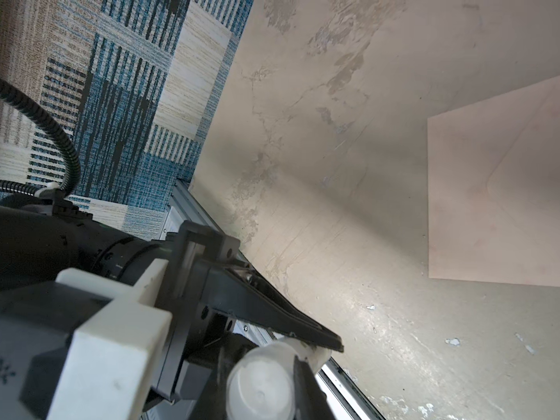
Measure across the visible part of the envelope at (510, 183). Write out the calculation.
Physical span ≈ 16.0 cm
Endpoints: (503, 94), (519, 283)
Apparent span = √((519 − 503)² + (283 − 94)²) = 190 px
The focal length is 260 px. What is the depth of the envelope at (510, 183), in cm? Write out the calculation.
Depth = focal length × physical span ÷ apparent span = 260 × 16.0 ÷ 190 = 21.9 cm
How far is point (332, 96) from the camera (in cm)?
38.3
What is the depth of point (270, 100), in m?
0.482
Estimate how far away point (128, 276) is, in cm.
16.4
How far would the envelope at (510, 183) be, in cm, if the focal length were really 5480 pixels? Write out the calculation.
Depth = focal length × physical span ÷ apparent span = 5480 × 16.0 ÷ 190 = 461.5 cm
